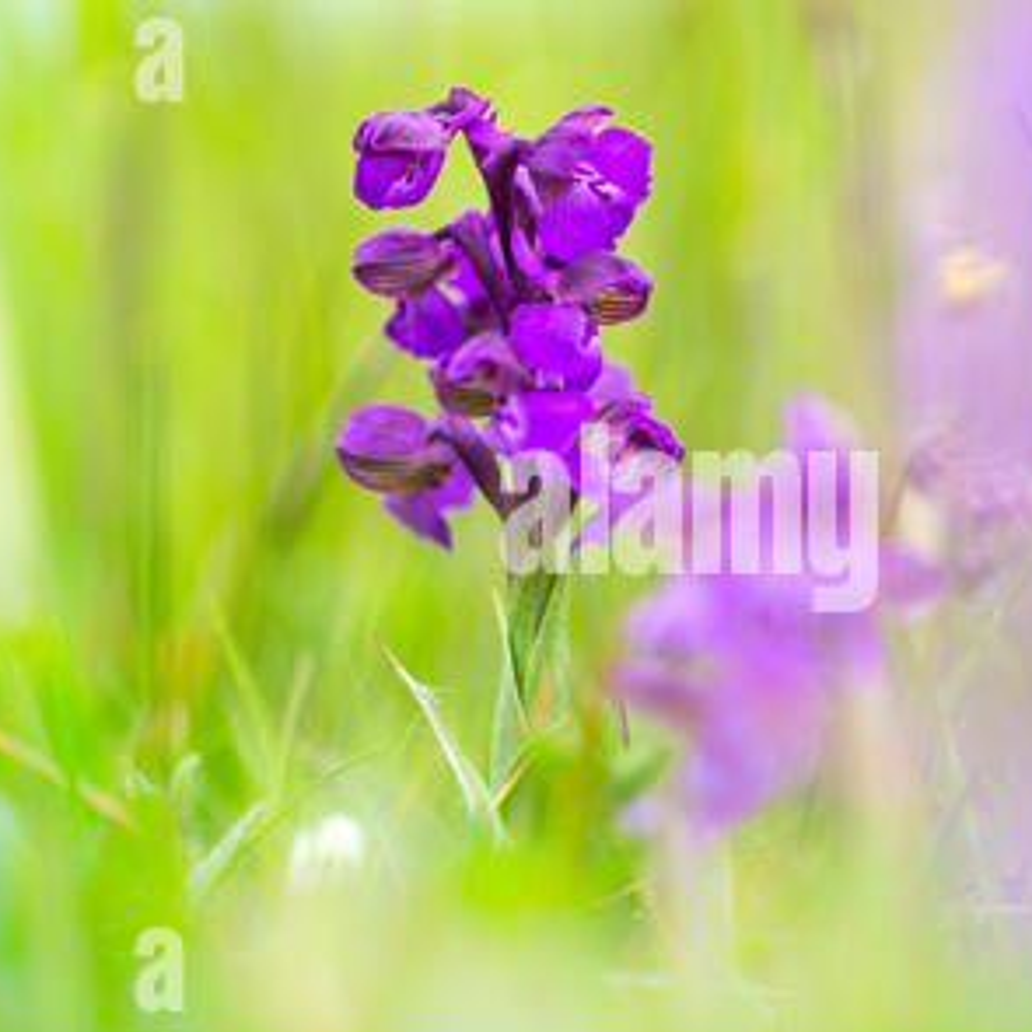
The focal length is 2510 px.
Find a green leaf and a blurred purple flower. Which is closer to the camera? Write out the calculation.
Green leaf: pixel (526, 662), depth ≈ 33.5 cm
Blurred purple flower: pixel (760, 659), depth ≈ 27.3 cm
Depths: 27.3 < 33.5
Answer: blurred purple flower
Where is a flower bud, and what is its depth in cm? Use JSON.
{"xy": [393, 449], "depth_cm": 34.5}
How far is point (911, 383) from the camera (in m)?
0.412
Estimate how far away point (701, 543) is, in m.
0.284
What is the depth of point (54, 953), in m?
0.284
